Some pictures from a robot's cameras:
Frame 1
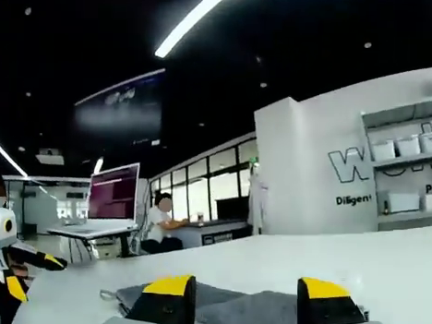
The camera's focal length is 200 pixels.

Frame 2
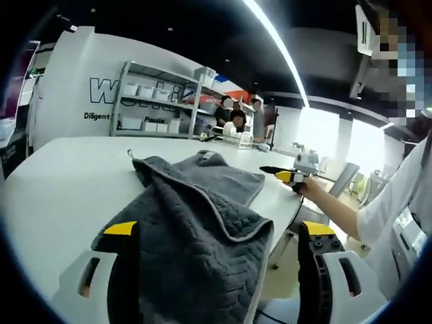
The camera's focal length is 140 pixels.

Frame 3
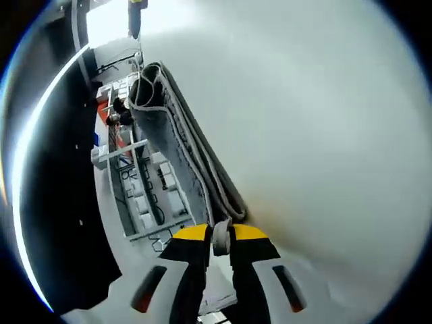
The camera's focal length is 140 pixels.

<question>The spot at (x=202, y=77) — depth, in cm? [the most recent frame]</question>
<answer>10.5</answer>
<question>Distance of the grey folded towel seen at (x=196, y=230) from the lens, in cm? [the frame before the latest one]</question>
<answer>14.6</answer>
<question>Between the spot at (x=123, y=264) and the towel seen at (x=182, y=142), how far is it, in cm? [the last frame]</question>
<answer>314.1</answer>
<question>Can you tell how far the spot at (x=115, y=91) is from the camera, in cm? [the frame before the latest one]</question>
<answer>189.5</answer>
